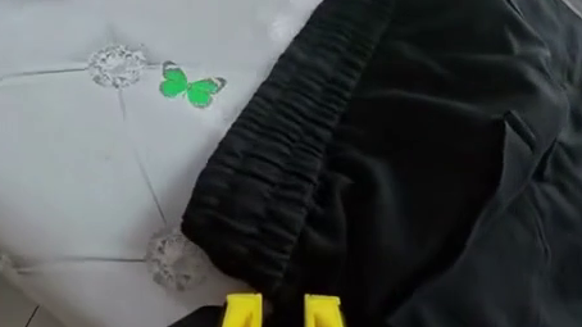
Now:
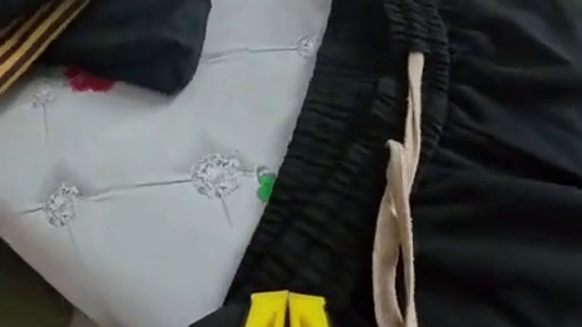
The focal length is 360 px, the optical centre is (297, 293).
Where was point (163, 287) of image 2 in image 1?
[41, 189]
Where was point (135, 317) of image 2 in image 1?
[12, 232]
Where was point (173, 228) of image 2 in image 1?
[60, 121]
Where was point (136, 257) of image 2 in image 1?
[14, 153]
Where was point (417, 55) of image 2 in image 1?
moved
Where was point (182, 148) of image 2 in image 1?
[84, 37]
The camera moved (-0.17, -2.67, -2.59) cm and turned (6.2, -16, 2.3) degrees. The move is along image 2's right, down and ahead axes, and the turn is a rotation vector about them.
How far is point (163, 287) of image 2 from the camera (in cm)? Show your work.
Match in image 1: (41, 189)
Lens distortion: too large to triangulate
Estimated depth ≈ 21.1 cm
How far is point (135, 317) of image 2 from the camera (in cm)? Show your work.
Match in image 1: (12, 232)
Lens distortion: too large to triangulate
Estimated depth ≈ 21.5 cm
